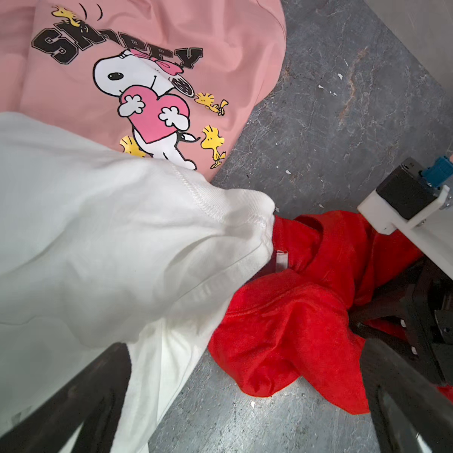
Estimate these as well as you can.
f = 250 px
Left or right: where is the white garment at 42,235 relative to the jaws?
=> Left
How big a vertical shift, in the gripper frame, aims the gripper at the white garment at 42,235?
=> Up: 14mm
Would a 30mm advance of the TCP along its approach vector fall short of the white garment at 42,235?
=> Yes
